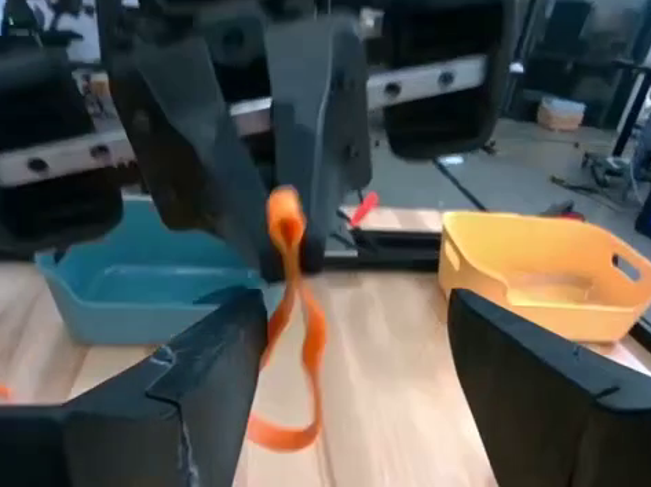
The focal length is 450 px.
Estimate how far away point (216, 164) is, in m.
0.10
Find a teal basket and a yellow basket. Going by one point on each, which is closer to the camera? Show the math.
Teal basket: at (136, 282), depth ≈ 45.7 cm
Yellow basket: at (549, 266), depth ≈ 54.0 cm
Depths: 45.7 < 54.0
Closer: teal basket
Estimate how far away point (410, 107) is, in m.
0.17
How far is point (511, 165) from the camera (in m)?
4.01
